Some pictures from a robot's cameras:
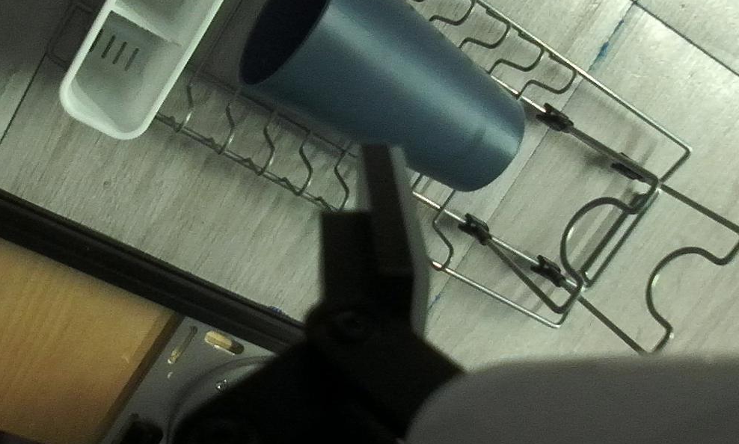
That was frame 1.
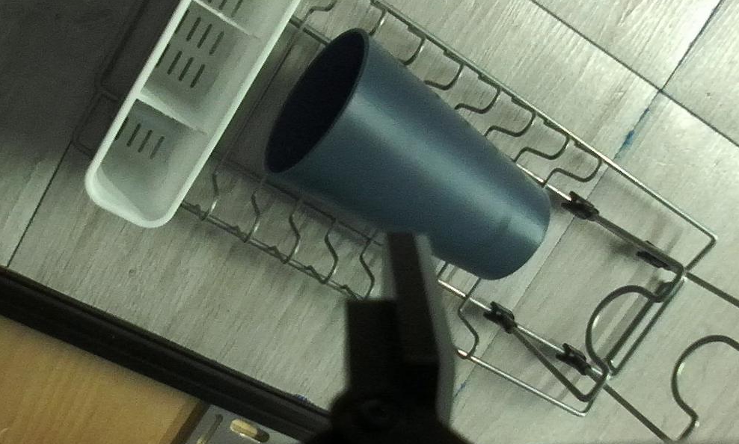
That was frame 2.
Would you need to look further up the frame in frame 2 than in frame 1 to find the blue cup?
no
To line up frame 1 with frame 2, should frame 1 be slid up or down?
down
